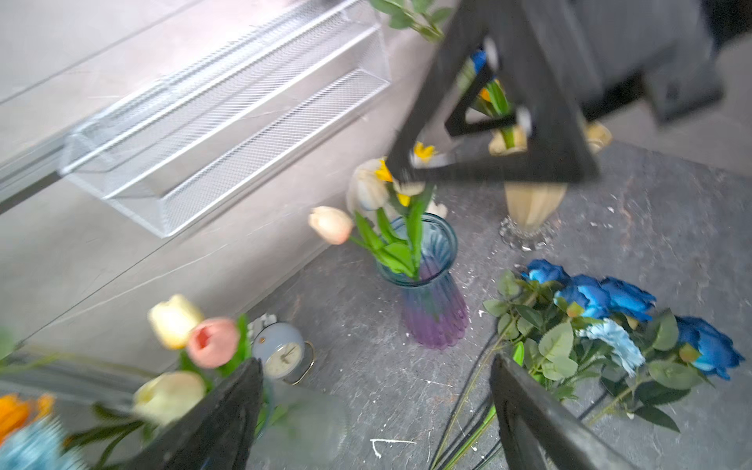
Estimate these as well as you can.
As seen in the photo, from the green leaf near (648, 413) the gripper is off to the left.
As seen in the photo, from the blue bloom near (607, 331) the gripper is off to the left.
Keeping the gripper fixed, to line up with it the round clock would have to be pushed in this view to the right.
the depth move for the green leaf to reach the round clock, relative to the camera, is farther
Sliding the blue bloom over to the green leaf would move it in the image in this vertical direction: down.
